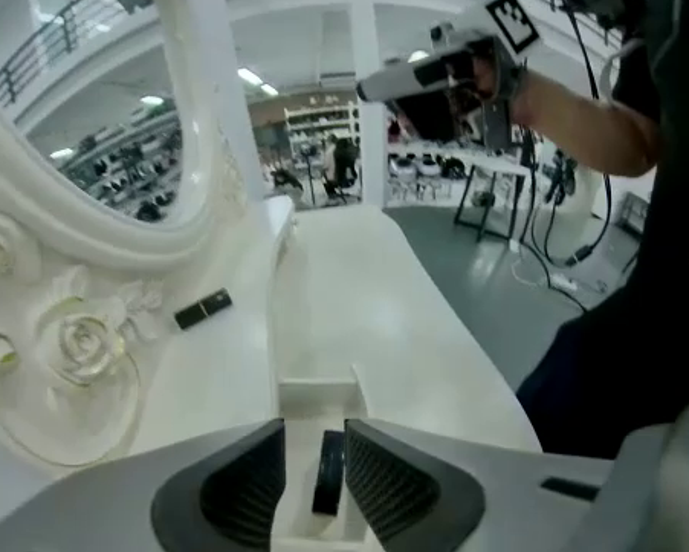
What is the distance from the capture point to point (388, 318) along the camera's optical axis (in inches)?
15.00

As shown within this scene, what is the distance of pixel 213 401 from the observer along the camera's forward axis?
173mm

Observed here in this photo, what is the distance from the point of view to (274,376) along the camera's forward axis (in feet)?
0.673

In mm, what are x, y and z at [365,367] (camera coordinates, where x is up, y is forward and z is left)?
(-126, 305, -32)

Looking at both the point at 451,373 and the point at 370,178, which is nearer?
the point at 451,373

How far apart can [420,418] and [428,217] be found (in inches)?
111.69

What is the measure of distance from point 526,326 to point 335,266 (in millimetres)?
1546

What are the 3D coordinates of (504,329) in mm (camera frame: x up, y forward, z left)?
(-316, 1359, -1058)

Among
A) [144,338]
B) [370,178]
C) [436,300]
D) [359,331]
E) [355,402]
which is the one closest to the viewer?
[144,338]

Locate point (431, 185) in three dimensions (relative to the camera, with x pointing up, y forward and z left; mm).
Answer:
(1238, 3078, -1191)

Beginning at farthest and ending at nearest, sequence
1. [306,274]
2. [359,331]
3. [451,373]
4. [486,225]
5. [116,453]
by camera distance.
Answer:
[486,225] > [306,274] > [359,331] > [451,373] > [116,453]

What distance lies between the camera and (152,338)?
0.605 ft

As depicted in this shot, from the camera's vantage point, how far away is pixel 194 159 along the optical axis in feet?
1.248

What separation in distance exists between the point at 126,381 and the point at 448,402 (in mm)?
351

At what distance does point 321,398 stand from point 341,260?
1.120 feet

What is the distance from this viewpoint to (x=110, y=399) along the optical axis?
4.38 inches

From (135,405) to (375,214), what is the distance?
75.3 cm

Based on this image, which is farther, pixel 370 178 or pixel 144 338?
pixel 370 178

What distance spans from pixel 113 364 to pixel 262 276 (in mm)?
241

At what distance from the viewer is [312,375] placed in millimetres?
294

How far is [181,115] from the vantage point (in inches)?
14.36

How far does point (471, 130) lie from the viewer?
0.220 meters
